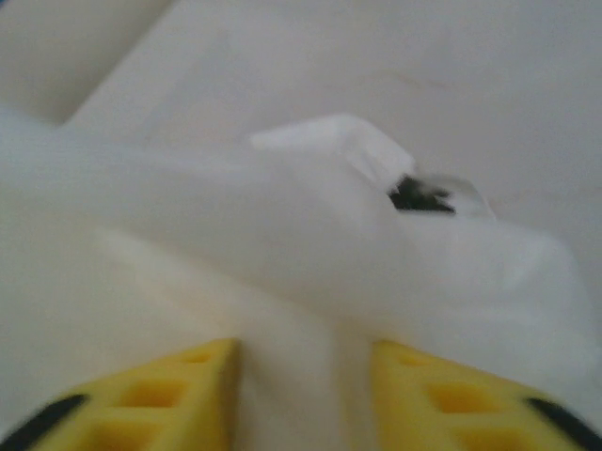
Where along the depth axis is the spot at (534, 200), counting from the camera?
about 22.7cm

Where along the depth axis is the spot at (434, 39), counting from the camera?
about 31.1cm

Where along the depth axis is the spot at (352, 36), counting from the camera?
about 35.6cm

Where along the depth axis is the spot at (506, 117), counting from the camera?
about 25.6cm

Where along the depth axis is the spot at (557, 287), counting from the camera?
about 20.6cm

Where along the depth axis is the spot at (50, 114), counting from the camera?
about 57.8cm

